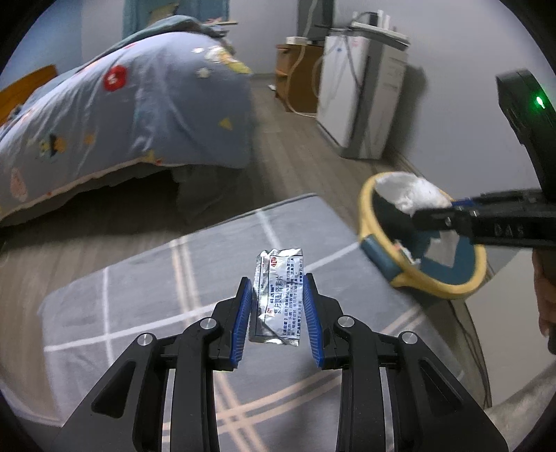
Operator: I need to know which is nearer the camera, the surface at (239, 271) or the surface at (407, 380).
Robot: The surface at (407, 380), I think.
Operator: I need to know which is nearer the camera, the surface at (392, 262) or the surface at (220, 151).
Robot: The surface at (392, 262), I think.
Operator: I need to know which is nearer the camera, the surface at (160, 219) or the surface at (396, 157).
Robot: The surface at (160, 219), I think.
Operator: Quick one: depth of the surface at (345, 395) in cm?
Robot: Roughly 4.9 centimeters from the viewpoint.
